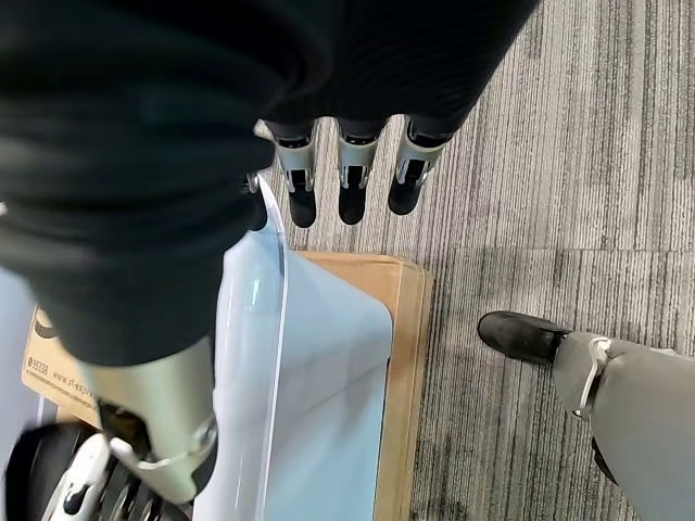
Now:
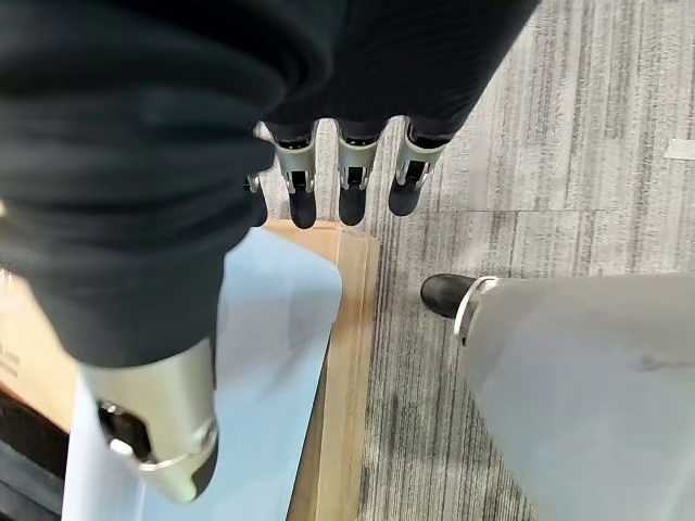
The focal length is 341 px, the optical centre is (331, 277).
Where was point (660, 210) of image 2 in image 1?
out of view
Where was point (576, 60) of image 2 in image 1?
[639, 102]
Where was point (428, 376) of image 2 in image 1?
[485, 418]
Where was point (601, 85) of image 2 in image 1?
[667, 126]
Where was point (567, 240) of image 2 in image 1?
[638, 281]
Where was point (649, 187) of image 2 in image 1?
out of view
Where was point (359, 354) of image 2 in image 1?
[413, 389]
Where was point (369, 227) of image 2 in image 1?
[424, 261]
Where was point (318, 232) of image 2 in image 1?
[379, 265]
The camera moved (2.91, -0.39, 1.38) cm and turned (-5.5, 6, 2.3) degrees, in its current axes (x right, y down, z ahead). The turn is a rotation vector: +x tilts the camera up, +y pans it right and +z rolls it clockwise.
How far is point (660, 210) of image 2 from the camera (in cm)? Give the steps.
In image 1: out of view, so can't triangulate
Depth by eye ≈ 49.9 cm
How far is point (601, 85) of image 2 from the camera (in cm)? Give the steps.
In image 1: (667, 126)
Lens distortion: small
Corrected for the turn = (667, 126) rotated by (5.5, -6, -2.3) degrees = (610, 89)
Disparity in x = 610 - 601 = 9 px, too small to triangulate
Depth by eye ≈ 50.9 cm
